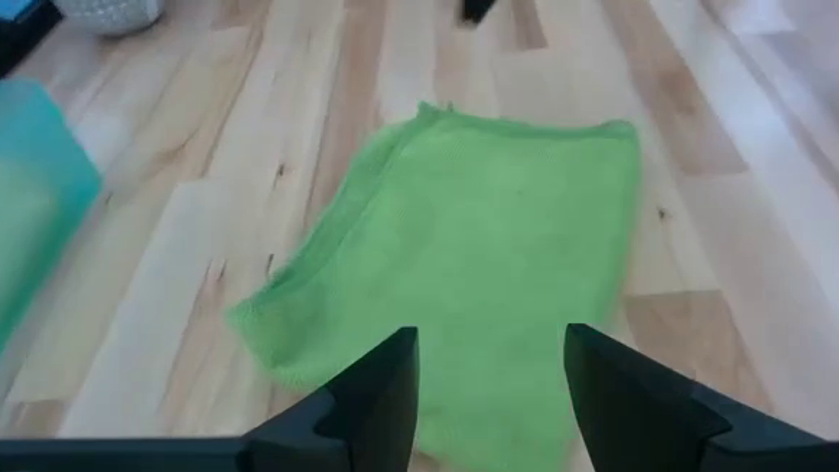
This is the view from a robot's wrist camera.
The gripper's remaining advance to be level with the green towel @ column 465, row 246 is 14 centimetres.
